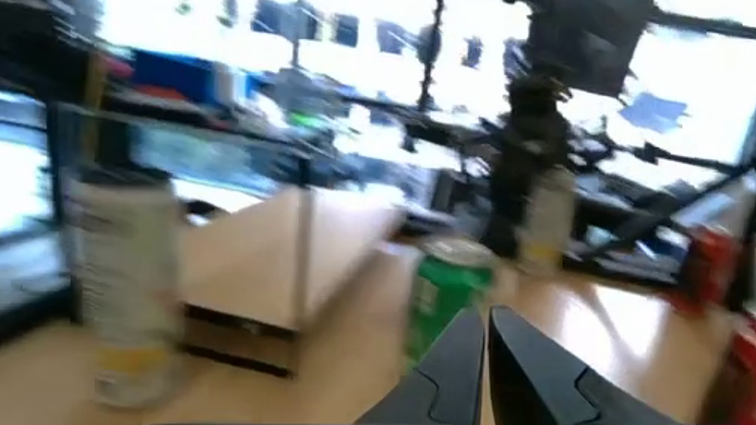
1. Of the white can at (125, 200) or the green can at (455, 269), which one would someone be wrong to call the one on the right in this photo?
The white can
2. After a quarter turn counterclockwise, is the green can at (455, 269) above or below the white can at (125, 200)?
Above
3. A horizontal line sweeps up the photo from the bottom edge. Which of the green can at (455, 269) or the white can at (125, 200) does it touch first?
The green can
